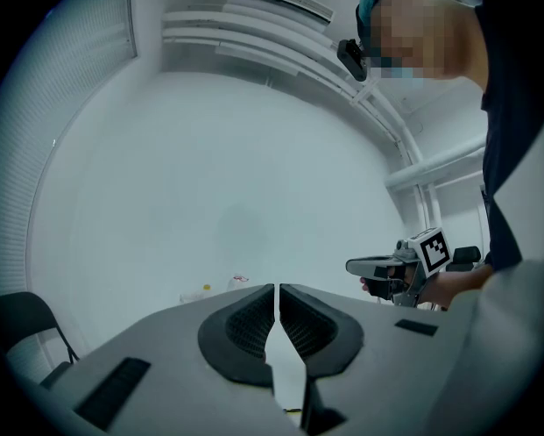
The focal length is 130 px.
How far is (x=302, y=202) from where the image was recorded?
2.786ft

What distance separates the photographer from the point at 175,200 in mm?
588

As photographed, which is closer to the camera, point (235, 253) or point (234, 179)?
point (235, 253)

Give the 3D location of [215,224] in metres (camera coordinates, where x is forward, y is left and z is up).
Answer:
(0.633, 0.285, -0.030)

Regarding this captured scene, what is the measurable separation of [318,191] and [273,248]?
0.532m

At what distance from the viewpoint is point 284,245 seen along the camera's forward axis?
736mm

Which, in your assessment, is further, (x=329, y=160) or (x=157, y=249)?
(x=329, y=160)

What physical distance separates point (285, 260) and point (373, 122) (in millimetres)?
2331

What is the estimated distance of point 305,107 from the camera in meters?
1.163

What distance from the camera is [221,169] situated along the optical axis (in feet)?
2.316

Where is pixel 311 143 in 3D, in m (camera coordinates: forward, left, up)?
(1.029, -0.337, 0.647)

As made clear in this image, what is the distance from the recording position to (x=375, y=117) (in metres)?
1.236

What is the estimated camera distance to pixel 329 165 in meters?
1.044

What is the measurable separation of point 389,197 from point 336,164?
1.057m

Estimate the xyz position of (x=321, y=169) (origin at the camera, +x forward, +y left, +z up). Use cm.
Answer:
(99.4, -40.2, 39.2)

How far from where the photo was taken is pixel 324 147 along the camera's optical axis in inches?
42.63

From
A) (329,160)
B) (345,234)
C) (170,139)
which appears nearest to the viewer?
(170,139)

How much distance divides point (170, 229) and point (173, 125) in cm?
69.7

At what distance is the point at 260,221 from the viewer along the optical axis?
0.719 meters

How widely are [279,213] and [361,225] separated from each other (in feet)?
2.618

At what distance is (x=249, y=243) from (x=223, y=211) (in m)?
0.209

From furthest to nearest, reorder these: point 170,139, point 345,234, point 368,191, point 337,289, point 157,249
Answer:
point 368,191 → point 345,234 → point 337,289 → point 170,139 → point 157,249
